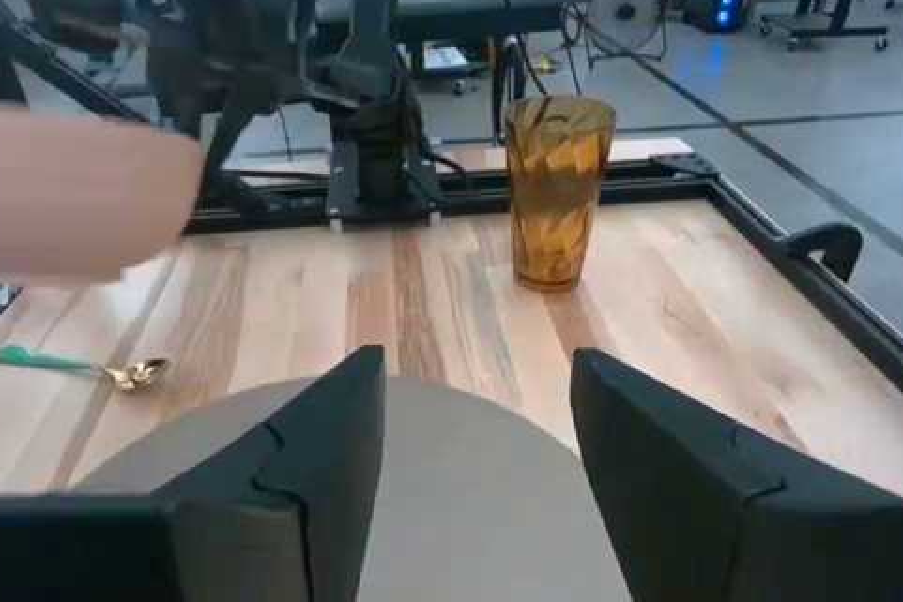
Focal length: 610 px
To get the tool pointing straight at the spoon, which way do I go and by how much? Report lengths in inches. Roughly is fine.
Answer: left by 9in; down by 7in
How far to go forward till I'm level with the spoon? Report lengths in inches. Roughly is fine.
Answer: 12in
